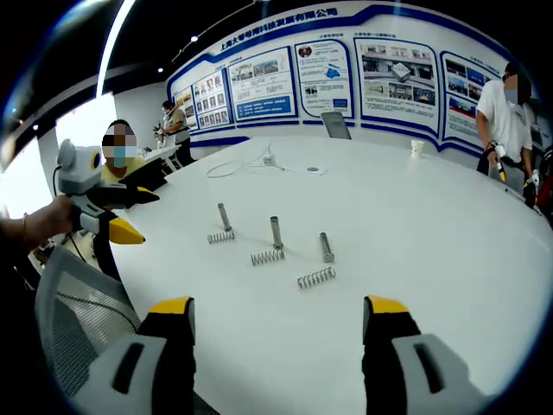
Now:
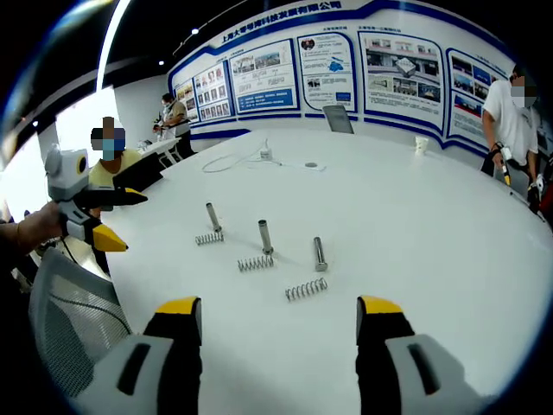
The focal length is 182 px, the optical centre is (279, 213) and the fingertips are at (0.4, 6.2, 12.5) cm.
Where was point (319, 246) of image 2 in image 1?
[325, 240]
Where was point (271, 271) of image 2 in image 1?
[282, 264]
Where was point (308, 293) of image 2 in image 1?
[318, 281]
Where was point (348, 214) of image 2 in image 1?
[350, 212]
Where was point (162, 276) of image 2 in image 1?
[175, 273]
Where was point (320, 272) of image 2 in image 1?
[327, 263]
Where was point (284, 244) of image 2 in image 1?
[292, 240]
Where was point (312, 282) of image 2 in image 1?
[321, 270]
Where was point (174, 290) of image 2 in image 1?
[187, 286]
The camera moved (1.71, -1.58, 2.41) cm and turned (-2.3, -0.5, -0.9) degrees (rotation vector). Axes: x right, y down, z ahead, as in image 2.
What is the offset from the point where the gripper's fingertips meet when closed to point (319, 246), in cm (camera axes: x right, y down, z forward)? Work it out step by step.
Same point in image 1: (325, 240)
Lens distortion: small
Corrected for the turn = (325, 240) rotated by (2.3, 0.5, 0.9) degrees = (326, 233)
Disparity in y = 233 - 246 = -13 px
Pixels from centre = 233 - 213 = 20 px
Depth = (focal length * move down - pixels from centre * move ahead) / disparity = (182 * (-1.58) - 20 * 2.41) / (-13) = (-287.56 - 48.2) / (-13) = -335.76 / (-13) = 25.8 cm
Right of the camera = (x - centre x) * depth / focal length = (319 - 279) * 25.8 / 182 = 5.7 cm
Down from the camera = (y - centre y) * depth / focal length = (246 - 213) * 25.8 / 182 = 4.7 cm
Offset = (right, down, depth) - fingertips = (5.7, 4.7, 25.8) - (0.4, 6.2, 12.5) = (5.3, -1.5, 13.3) cm
Between the fingers? no
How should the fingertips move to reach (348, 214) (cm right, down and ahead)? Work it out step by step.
Same point in image 1: (350, 212)
Lens distortion: small
Corrected for the turn = (350, 212) rotated by (2.3, 0.5, 0.9) degrees = (352, 206)
Disparity in y = 206 - 214 = -8 px, too small to triangulate
Estimated depth: about 33.2 cm
Right of the camera: about 13.3 cm
Down from the camera: about 0.2 cm
Offset = (right, down, depth) - fingertips = (13.3, 0.2, 33.2) - (0.4, 6.2, 12.5) = (12.9, -6.0, 20.7) cm
Between the fingers? no
